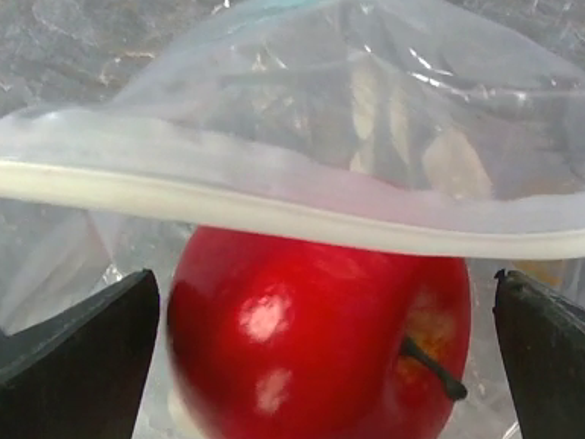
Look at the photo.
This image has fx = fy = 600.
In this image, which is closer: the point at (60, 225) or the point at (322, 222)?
the point at (322, 222)
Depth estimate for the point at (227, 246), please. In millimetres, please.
140 mm
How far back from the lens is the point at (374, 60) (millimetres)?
306 mm
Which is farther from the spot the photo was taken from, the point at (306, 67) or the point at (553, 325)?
the point at (306, 67)
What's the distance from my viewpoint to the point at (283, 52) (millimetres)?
330 mm
